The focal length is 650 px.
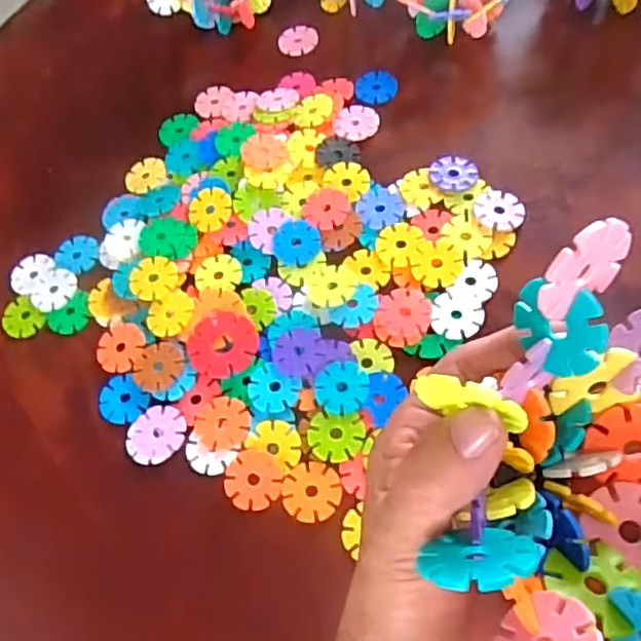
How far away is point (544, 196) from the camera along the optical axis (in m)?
0.418

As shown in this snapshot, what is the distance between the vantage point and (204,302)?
16.20 inches

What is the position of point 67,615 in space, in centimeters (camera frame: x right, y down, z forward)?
(-13.3, 15.6, 34.1)

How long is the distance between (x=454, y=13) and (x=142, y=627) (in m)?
0.442

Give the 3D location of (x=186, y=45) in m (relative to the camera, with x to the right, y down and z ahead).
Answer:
(-0.115, -0.235, 0.553)

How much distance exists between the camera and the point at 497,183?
0.428 meters

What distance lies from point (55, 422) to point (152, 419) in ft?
0.205

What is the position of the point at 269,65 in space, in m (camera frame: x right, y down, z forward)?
(-0.041, -0.203, 0.516)

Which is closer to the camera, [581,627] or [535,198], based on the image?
[581,627]

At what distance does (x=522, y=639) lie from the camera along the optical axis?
0.607 ft

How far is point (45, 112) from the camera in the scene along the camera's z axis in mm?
529

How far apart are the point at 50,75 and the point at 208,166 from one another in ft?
0.645

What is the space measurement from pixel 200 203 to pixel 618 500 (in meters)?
0.319

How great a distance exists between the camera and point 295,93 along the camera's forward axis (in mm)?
487

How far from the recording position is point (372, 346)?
1.255 ft

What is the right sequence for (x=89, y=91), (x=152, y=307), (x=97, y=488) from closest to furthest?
(x=97, y=488), (x=152, y=307), (x=89, y=91)

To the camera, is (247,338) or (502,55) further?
(502,55)

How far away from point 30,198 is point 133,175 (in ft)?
0.276

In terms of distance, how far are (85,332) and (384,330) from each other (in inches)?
7.66

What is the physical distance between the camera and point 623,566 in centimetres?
21.3

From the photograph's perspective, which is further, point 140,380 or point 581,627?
point 140,380

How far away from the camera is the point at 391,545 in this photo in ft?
0.626

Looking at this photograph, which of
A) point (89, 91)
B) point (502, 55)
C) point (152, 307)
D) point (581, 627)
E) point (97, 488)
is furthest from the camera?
point (89, 91)
